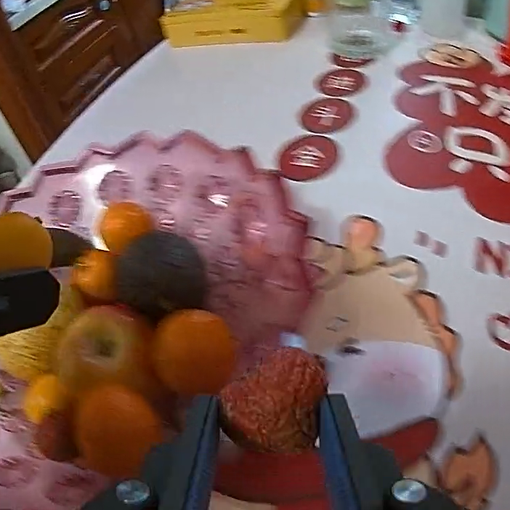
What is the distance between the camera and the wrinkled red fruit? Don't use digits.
One hundred eighteen millimetres.
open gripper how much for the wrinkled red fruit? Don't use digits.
Twenty-six millimetres.
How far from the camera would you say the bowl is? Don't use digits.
Three hundred millimetres.
